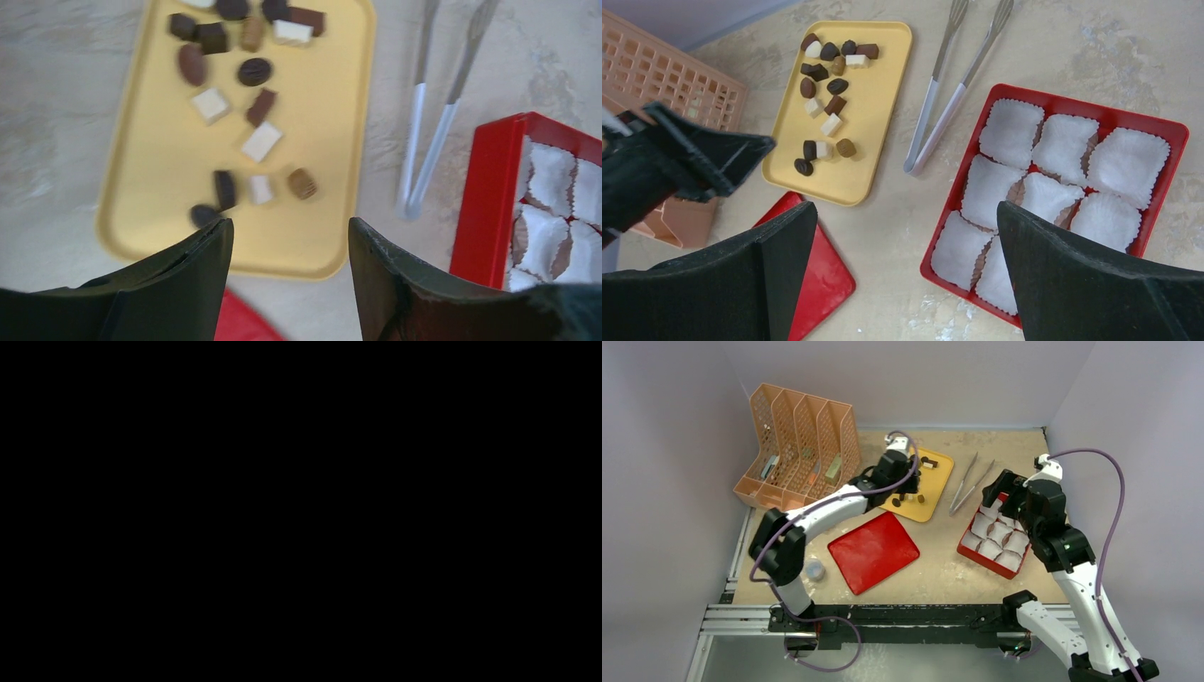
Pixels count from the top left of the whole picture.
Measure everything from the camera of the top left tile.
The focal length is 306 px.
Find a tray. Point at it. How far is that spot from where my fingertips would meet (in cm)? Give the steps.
Where the fingertips would meet: at (289, 225), depth: about 14.8 cm
Tray: at (171, 184), depth: about 26.9 cm
Forward = object depth - fingertip depth = 26.9 - 14.8 = 12.1 cm
Right of the fingertips: about -11.1 cm
Down from the fingertips: about -1.5 cm
Distance = sqrt(forward^2 + right^2 + down^2) = sqrt(12.1^2 + (-11.1)^2 + (-1.5)^2) = 16.5 cm
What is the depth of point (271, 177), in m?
0.293
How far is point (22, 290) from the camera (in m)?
0.237
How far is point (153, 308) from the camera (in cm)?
6.9
